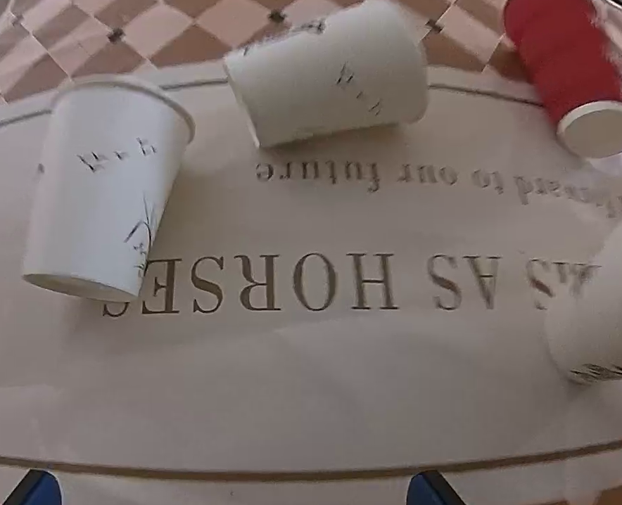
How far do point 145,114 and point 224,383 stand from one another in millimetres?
126

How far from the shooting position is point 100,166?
0.525 feet

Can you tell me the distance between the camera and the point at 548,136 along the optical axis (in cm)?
26.8

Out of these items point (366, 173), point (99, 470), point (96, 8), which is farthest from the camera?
point (96, 8)

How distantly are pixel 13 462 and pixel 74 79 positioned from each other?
26.3cm

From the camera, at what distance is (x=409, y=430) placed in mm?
181

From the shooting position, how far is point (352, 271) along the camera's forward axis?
0.694 ft

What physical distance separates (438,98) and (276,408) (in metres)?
0.219

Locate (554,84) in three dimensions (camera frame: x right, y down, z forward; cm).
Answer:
(16.4, -11.9, 23.9)

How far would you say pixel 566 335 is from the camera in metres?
0.189

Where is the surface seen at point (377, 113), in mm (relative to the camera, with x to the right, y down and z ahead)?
(36, -73, 216)

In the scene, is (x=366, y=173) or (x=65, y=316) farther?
(x=366, y=173)

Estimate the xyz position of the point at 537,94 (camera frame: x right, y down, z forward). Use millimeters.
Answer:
(177, -129, 287)

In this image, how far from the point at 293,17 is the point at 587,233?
0.251 m

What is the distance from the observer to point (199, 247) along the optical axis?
0.212 metres

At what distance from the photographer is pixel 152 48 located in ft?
0.923

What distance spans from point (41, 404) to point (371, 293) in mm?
172

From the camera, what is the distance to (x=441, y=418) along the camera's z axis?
0.603 feet

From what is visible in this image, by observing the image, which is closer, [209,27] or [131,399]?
[131,399]

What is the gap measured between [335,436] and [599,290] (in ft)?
0.449

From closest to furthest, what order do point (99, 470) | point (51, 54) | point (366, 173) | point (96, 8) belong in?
point (99, 470), point (366, 173), point (51, 54), point (96, 8)

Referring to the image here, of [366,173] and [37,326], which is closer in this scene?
[37,326]

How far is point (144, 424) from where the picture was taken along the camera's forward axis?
173 mm
